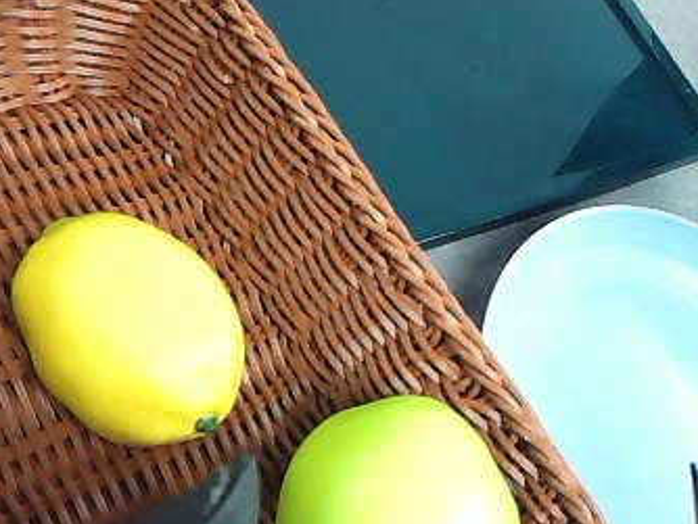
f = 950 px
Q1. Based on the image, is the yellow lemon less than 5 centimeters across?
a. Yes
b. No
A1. b

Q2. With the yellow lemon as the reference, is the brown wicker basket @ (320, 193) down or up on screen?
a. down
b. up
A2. b

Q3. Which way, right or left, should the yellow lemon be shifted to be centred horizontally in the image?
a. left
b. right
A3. b

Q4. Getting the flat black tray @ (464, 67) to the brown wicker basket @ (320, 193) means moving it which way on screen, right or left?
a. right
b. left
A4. b

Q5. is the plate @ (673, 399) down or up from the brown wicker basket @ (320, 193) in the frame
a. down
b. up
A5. a

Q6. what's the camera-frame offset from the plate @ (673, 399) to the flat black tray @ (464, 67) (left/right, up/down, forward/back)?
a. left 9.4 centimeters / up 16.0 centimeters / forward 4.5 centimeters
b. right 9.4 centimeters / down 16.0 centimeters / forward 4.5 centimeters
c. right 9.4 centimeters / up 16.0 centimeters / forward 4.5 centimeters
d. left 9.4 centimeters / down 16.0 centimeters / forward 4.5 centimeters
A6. a

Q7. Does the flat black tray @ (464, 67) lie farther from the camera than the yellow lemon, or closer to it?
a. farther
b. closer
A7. a

